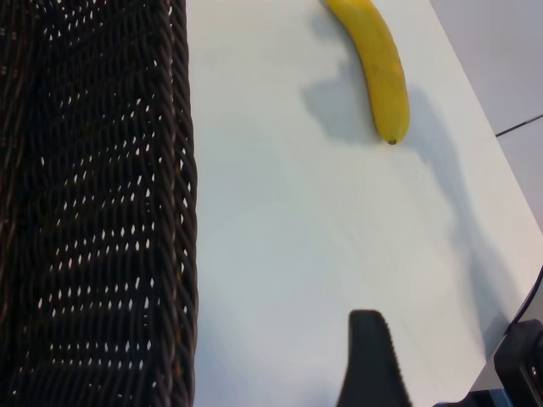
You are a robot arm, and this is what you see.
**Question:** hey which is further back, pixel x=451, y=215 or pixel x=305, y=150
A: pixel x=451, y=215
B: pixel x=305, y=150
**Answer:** A

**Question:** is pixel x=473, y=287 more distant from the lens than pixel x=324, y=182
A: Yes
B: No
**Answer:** A

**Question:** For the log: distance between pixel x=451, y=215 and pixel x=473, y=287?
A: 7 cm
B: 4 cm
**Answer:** A

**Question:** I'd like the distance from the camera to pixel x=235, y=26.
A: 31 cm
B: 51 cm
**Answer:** A

